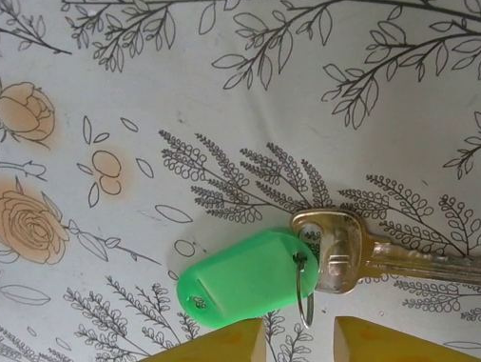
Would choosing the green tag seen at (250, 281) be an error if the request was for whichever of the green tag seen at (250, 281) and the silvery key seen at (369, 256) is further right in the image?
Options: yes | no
yes
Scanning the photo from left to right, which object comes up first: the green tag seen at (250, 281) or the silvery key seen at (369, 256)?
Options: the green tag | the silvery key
the green tag
